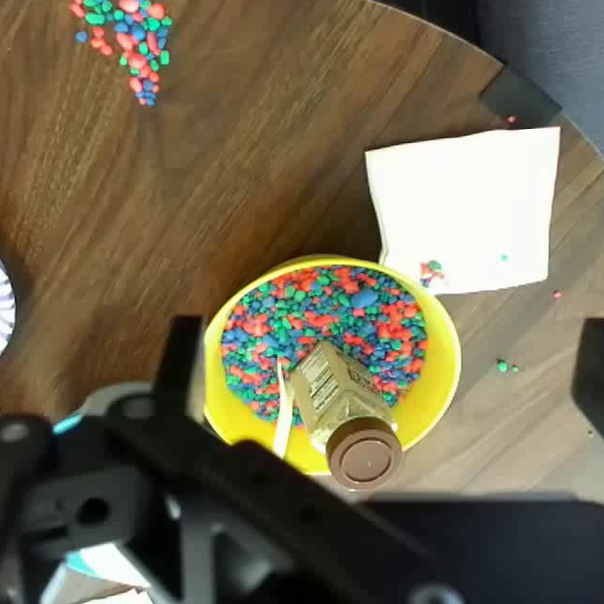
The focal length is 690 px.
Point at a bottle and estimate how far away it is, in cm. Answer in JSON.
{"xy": [344, 409], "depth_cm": 41.3}
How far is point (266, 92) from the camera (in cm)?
43.1
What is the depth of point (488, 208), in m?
0.47
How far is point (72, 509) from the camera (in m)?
0.11
